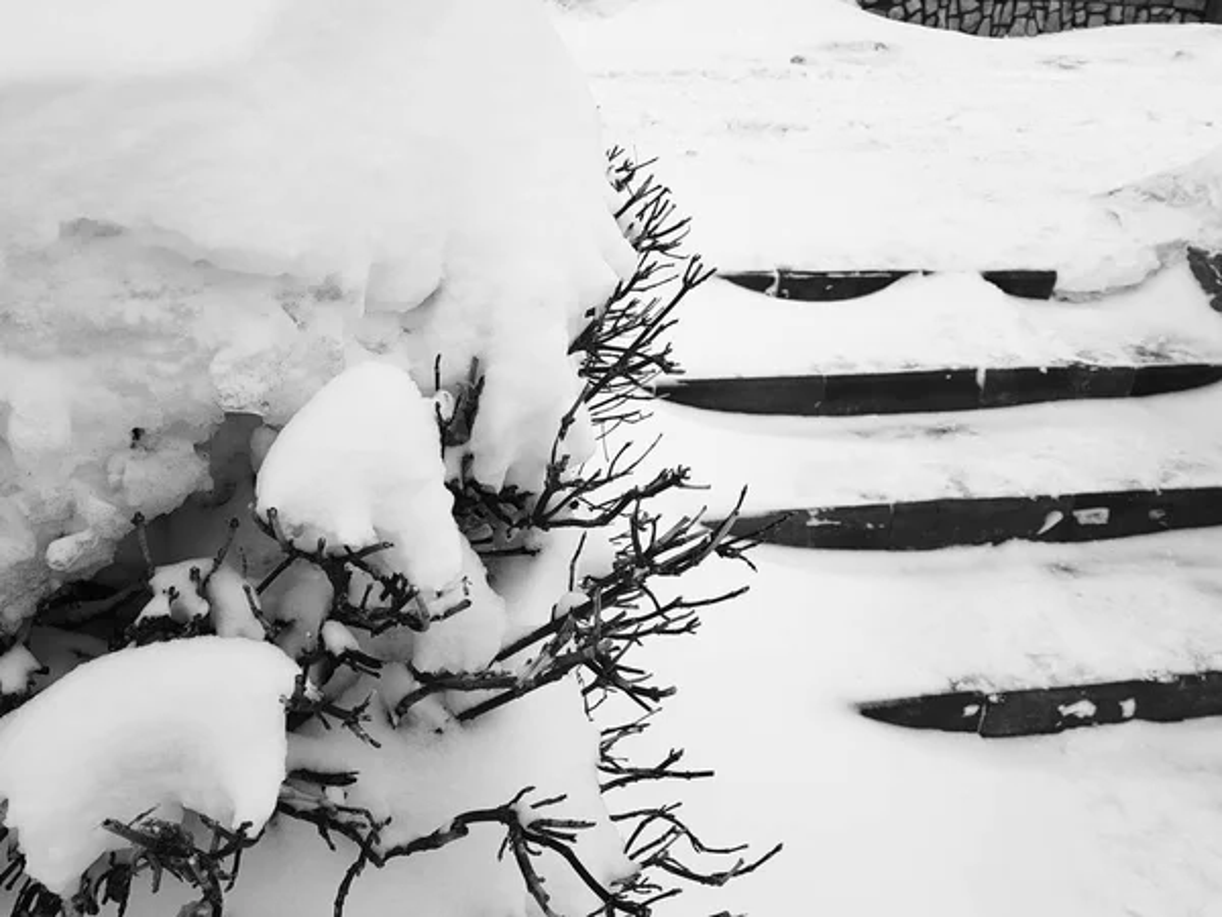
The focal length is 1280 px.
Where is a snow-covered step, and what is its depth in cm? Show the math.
Pixel: (874, 284)
Endpoints: (719, 276), (1053, 284)
Size in pixels = √((1053 − 719)² + (284 − 276)²) = 334 px
True size ≈ 130.0 cm
Depth = focal length × true size / size in pixels = 1280 × 130.0 / 334 = 498.2 cm
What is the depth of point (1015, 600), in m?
4.090
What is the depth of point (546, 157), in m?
2.284
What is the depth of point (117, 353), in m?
1.978
